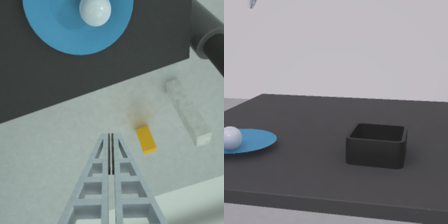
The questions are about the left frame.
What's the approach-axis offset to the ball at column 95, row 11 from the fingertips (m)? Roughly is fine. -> roughly 0.28m
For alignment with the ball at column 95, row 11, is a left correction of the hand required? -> yes
